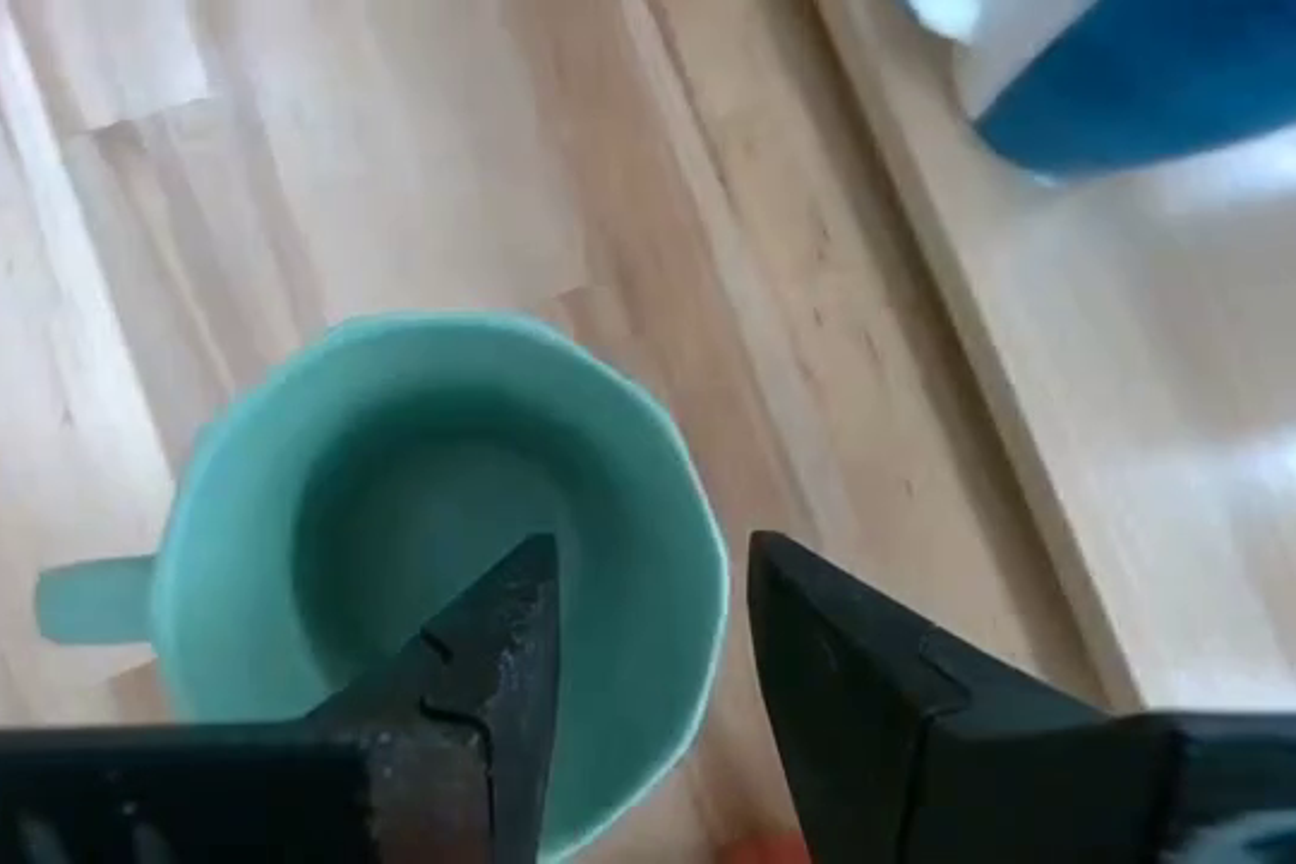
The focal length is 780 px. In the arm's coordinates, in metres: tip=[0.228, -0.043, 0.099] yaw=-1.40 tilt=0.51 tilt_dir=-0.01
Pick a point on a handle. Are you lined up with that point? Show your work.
Handle: at (97, 591)
Where the gripper would land: (639, 565)
Gap right in the picture ~ -0.090 m
Gap up in the picture ~ -0.005 m
Picture right, in the arm's axes = (cos(yaw), sin(yaw)) = (cos(-1.40), sin(-1.40)) = (0.170, -0.985)
Picture up, in the arm's axes = (-sin(yaw), cos(yaw)) = (0.985, 0.170)
Move = gap right * picture right + gap up * picture up = -0.090 * (0.170, -0.985) + (-0.005) * (0.985, 0.170) = (-0.020, 0.088) m
New position = tip + move = (0.228, -0.043) + (-0.020, 0.088) = (0.208, 0.045) m
Distance to move = sqrt((-0.020)**2 + 0.088**2) = 0.090 m
Lined up (within 0.02 m)? 0.090 >= 0.02, so no
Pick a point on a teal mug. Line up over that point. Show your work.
Teal mug: at (442, 440)
Where the gripper would land: (639, 565)
Gap right in the picture ~ -0.035 m
Gap up in the picture ~ 0.023 m
Picture right, in the arm's axes = (cos(yaw), sin(yaw)) = (cos(-1.40), sin(-1.40)) = (0.170, -0.985)
Picture up, in the arm's axes = (-sin(yaw), cos(yaw)) = (0.985, 0.170)
Move = gap right * picture right + gap up * picture up = -0.035 * (0.170, -0.985) + 0.023 * (0.985, 0.170) = (0.017, 0.038) m
New position = tip + move = (0.228, -0.043) + (0.017, 0.038) = (0.245, -0.005) m
Distance to move = sqrt(0.017**2 + 0.038**2) = 0.042 m
Lined up to begin with (within 0.02 m)? 0.042 >= 0.02, so no
